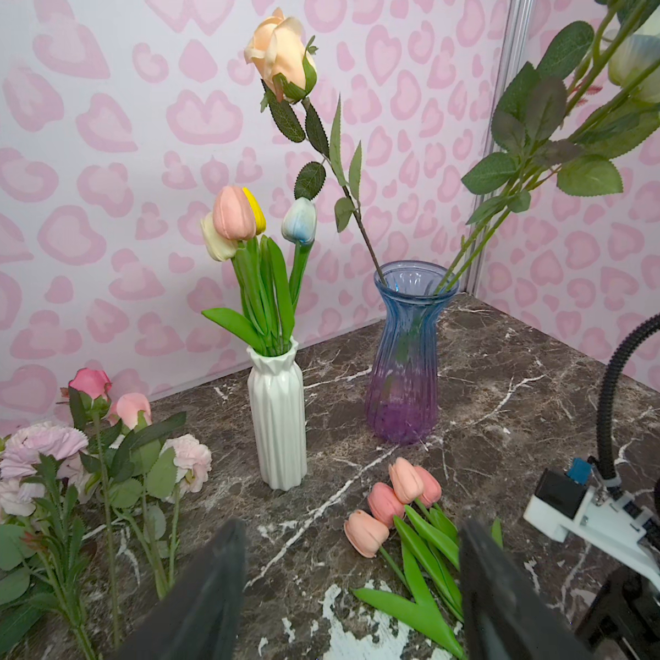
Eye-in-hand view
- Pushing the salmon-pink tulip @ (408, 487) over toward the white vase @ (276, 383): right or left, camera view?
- Left
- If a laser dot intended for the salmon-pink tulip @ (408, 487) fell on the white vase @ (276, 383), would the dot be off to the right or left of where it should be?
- Left
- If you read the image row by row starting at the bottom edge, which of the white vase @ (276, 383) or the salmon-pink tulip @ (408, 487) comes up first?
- The salmon-pink tulip
